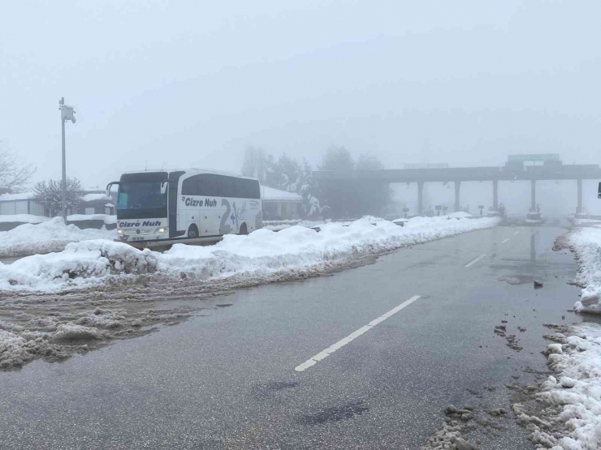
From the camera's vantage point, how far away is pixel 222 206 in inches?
1002

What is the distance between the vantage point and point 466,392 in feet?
14.4

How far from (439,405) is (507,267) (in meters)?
11.4

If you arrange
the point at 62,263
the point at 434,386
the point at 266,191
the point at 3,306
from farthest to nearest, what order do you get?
the point at 266,191, the point at 62,263, the point at 3,306, the point at 434,386

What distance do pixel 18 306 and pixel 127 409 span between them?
5.68 meters

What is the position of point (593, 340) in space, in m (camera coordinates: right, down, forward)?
(3.61, 1.43, 5.88)

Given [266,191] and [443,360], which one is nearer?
[443,360]

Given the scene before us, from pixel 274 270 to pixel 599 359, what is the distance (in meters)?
8.85

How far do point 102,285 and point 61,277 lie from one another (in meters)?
0.97

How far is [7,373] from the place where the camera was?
16.2 ft

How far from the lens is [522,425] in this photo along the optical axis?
3727 mm

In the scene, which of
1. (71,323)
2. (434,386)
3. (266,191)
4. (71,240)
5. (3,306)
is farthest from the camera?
(266,191)

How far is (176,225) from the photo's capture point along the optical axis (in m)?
21.0

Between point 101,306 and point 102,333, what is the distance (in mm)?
2134

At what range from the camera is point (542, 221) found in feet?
203

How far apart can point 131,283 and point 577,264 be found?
12861 millimetres

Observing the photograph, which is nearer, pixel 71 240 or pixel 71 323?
pixel 71 323

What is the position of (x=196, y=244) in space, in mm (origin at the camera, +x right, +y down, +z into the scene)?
(-5007, 935, 22891)

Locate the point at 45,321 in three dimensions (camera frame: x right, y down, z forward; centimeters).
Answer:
(-374, 142, 701)

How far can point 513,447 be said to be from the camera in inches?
134

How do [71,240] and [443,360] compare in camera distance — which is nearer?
[443,360]

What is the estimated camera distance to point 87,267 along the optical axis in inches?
430

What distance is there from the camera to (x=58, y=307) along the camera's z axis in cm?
829
